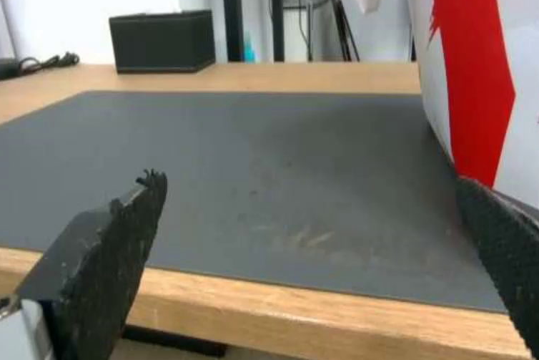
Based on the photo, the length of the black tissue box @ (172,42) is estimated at 23 cm.
